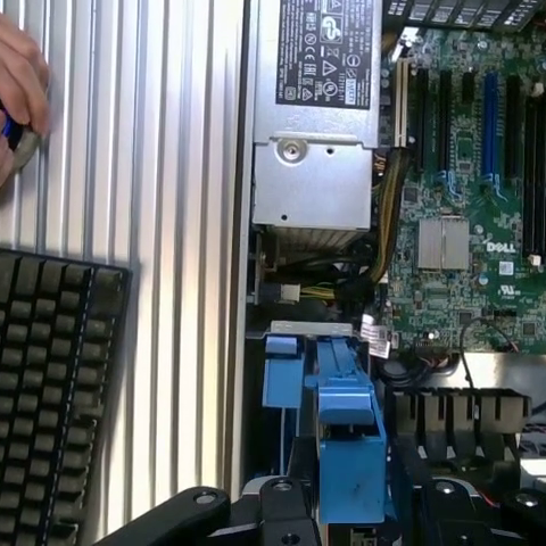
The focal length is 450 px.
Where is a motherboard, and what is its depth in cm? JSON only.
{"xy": [540, 228], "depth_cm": 38.6}
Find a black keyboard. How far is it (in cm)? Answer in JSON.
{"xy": [40, 323], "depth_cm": 35.0}
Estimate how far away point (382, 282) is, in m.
0.33
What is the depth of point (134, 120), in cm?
39.5
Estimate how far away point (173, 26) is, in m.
0.40
